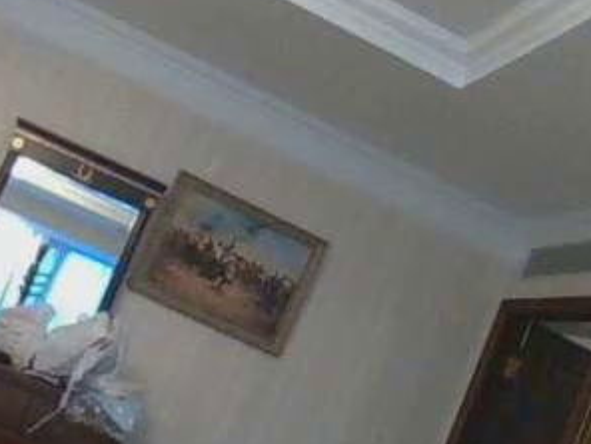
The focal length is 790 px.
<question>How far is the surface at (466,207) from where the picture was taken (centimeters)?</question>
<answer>416.4 cm</answer>
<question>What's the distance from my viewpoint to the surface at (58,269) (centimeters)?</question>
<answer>345.3 cm</answer>
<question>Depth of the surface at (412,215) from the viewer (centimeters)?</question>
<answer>407.3 cm</answer>
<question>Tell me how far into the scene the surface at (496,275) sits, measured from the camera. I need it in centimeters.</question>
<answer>418.8 cm</answer>
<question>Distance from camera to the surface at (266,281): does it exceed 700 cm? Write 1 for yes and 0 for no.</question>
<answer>0</answer>
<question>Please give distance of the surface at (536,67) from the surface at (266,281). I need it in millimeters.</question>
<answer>1574 mm</answer>
